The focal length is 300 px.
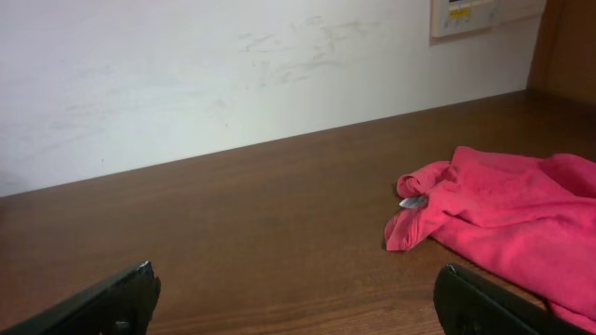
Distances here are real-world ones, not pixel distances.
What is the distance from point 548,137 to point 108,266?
2.123ft

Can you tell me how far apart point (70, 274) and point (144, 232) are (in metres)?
0.10

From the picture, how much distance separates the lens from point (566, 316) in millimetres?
231

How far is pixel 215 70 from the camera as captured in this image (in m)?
0.56

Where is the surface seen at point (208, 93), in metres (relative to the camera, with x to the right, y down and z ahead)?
(-0.166, -0.140, 0.575)

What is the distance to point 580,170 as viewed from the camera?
0.33 metres

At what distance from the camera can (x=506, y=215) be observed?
0.30 metres

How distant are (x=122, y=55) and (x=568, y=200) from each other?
26.27 inches

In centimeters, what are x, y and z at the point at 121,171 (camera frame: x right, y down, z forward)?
(-36.4, 1.1, 63.0)

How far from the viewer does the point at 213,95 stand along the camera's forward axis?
1.894 ft

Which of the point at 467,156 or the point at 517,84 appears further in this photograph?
the point at 517,84

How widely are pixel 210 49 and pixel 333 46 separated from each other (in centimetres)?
22.3

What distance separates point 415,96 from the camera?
2.021ft

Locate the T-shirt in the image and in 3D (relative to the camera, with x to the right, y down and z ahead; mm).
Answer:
[507, 219], at (213, 53, 300)

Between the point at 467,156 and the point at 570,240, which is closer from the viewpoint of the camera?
the point at 570,240

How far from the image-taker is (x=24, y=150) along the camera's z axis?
587 millimetres

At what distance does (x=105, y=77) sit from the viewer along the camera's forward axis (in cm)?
54.2

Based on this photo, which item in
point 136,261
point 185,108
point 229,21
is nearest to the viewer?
point 136,261
